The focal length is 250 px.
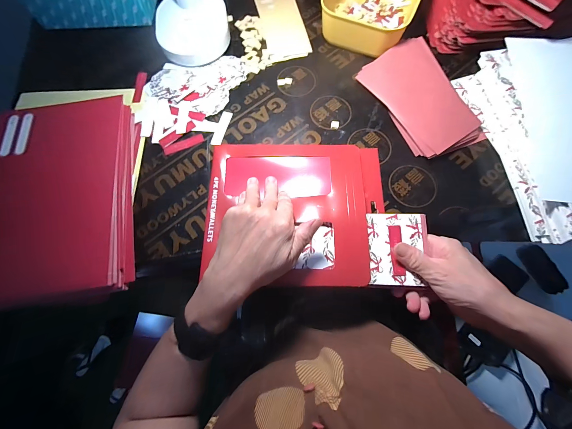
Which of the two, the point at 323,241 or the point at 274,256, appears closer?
the point at 274,256

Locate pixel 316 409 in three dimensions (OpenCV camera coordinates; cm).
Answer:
(2.7, 17.4, 22.7)

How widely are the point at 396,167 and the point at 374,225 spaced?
0.100m

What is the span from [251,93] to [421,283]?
14.49 inches

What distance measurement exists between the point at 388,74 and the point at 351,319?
405 mm

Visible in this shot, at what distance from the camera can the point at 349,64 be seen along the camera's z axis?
0.423 metres

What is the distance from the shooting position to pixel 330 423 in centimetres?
21.4

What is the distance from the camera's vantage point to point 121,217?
0.317 metres

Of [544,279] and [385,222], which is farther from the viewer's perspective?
[544,279]

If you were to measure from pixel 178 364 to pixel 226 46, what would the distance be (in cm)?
47.7

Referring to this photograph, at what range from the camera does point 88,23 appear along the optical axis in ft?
1.544

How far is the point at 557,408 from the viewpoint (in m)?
0.210

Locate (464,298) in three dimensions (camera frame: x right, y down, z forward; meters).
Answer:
(0.177, 0.084, 0.252)

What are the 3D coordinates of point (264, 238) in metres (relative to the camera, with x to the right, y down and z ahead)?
(-0.022, 0.024, 0.262)

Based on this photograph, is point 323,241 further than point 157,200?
No

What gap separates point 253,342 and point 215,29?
0.491 m

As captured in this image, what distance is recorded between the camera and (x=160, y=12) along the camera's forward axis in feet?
1.446

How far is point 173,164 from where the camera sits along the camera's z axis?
37.3 centimetres

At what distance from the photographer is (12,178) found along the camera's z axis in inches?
12.83

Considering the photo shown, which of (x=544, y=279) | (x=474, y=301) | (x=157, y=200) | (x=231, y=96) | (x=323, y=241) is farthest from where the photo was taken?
(x=544, y=279)

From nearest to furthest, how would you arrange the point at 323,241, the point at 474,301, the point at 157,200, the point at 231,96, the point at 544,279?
the point at 474,301 < the point at 323,241 < the point at 157,200 < the point at 231,96 < the point at 544,279

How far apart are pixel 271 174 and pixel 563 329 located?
33.4 centimetres

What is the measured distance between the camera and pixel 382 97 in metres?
0.385
